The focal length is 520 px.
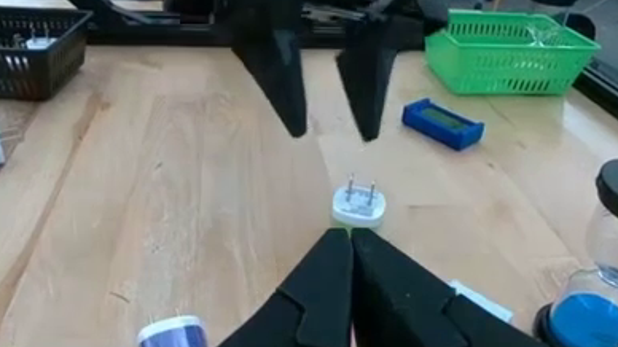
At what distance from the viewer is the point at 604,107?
1.710 feet

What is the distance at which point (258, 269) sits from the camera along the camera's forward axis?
30.0 cm

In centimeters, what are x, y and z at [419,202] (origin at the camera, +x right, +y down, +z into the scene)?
(7.8, 2.0, 36.6)

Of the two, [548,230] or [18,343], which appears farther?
[548,230]

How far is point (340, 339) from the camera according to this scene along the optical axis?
0.205 ft

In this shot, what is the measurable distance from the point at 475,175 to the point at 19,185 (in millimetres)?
331

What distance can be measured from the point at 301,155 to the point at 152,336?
21.4 cm

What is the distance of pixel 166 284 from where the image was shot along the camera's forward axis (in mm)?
285

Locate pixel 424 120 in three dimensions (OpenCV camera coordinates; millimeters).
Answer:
(99, -46, 444)

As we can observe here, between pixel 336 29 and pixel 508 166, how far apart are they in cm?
29.3

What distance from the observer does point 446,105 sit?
19.84 inches

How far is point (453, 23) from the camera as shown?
0.581 m

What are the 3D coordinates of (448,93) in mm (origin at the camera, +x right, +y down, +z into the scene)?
(142, -83, 530)

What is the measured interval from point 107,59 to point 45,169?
217 mm

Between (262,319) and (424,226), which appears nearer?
(262,319)

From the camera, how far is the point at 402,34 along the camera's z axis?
32.2cm

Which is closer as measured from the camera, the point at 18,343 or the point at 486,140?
the point at 18,343

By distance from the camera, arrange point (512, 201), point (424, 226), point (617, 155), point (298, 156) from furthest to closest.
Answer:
point (617, 155), point (298, 156), point (512, 201), point (424, 226)

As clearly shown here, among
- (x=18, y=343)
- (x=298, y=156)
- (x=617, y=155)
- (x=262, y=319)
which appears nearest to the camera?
(x=262, y=319)

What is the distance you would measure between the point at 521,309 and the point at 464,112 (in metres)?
0.248

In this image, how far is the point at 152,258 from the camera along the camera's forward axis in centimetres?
30.1

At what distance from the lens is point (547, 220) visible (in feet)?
1.183

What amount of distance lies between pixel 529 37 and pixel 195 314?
0.469 meters
